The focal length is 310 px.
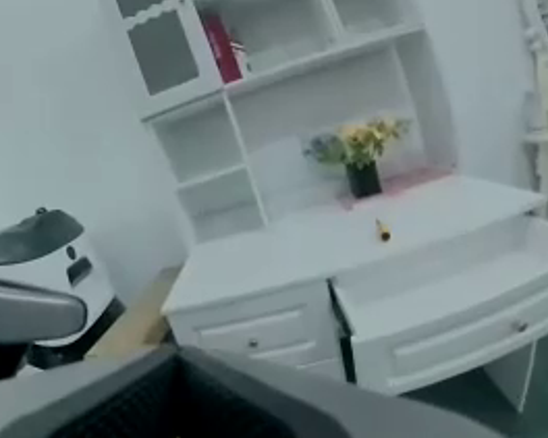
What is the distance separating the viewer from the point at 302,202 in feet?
4.24

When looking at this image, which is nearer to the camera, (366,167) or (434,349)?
(434,349)

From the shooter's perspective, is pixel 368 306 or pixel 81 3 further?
pixel 81 3

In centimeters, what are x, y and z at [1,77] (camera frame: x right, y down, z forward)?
(-126.9, -68.4, 104.0)

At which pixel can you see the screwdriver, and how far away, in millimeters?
[382,231], 802 millimeters

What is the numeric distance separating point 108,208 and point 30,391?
1.36 metres

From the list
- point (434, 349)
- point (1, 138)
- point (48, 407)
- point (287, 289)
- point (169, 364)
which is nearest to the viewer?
point (48, 407)

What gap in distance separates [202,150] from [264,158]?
0.25 meters

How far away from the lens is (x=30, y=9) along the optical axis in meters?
0.97

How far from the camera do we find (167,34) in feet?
2.85

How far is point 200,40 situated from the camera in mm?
884

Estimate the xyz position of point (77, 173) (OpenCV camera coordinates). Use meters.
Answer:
(-0.860, -0.200, 1.197)

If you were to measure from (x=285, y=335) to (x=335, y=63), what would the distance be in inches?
39.43

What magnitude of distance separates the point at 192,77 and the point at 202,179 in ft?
1.10

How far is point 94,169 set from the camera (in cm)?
119.9

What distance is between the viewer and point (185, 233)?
1.09 m

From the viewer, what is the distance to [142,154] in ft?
3.94

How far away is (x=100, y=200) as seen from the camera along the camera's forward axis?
1.24 m
